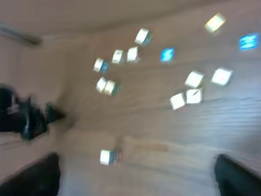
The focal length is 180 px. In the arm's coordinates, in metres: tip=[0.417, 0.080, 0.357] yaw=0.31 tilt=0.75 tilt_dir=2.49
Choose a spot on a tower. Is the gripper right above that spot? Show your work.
Tower: at (108, 157)
Spot straight below the gripper: (215, 135)
Offset right in the picture ~ -0.286 m
Offset up in the picture ~ -0.069 m
Picture right, in the arm's axes = (cos(yaw), sin(yaw)) = (cos(0.31), sin(0.31)) = (0.952, 0.305)
Picture up, in the arm's axes = (-sin(yaw), cos(yaw)) = (-0.305, 0.952)
Move = offset right * picture right + offset up * picture up = -0.286 * (0.952, 0.305) + (-0.069) * (-0.305, 0.952) = (-0.251, -0.153) m
Goal = tip + move = (0.417, 0.080) + (-0.251, -0.153) = (0.166, -0.073) m
Length of the move = sqrt((-0.251)**2 + (-0.153)**2) = 0.294 m
Lined up (within 0.02 m)? 0.294 >= 0.02, so no
